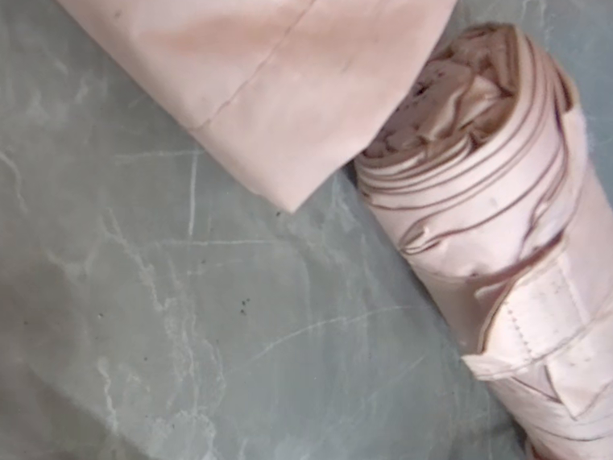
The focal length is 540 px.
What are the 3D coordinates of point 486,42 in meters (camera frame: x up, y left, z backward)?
(0.041, -0.038, -0.155)

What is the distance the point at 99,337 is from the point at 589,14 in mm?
195

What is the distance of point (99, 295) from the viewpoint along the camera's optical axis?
11.7cm

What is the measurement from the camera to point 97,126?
0.379 feet

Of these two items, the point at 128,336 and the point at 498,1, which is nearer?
the point at 128,336

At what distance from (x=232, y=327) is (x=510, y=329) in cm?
6.9

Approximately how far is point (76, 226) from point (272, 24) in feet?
0.181

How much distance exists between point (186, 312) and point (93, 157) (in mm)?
43

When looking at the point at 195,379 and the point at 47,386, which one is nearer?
the point at 47,386

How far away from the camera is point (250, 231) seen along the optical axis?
0.144 meters

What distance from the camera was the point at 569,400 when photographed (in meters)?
0.175

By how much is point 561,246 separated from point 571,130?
2.5 cm

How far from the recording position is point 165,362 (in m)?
0.130

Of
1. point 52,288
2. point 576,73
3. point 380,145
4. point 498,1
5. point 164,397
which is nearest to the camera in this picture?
point 52,288

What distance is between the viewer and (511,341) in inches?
6.27

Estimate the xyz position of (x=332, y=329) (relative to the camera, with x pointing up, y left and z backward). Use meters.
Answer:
(-0.028, -0.006, -0.165)

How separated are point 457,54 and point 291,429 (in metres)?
0.101

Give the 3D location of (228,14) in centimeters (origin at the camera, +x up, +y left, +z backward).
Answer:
(3.7, 1.6, -10.5)

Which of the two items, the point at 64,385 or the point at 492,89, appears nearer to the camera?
the point at 64,385

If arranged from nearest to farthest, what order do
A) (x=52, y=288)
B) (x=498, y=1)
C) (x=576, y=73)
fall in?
(x=52, y=288)
(x=498, y=1)
(x=576, y=73)

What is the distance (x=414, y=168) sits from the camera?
0.138m

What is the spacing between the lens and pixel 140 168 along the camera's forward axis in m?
0.123

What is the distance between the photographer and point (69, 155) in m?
0.111
